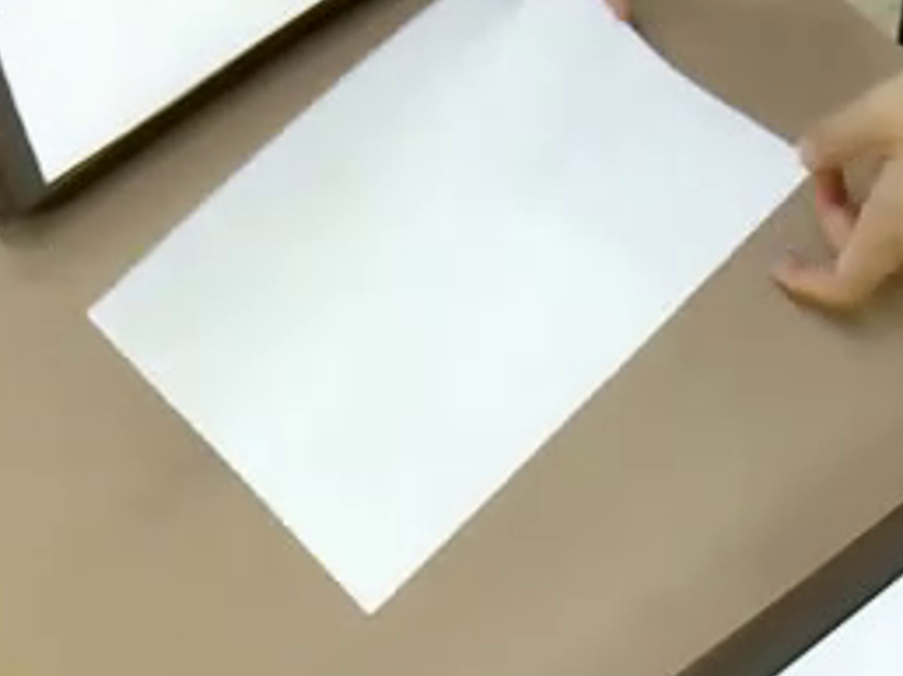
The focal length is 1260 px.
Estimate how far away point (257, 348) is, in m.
0.62
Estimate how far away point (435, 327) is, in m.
0.60
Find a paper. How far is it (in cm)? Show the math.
Position in the image: (404, 295)
Endpoints: (227, 464), (656, 56)
Apparent size = √((656 − 227)² + (464 − 56)²) = 592 px
Actual size ≈ 29.7 cm
Distance = focal length × actual size ÷ apparent size = 1260 × 29.7 ÷ 592 = 63.2 cm
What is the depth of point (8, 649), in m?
0.58
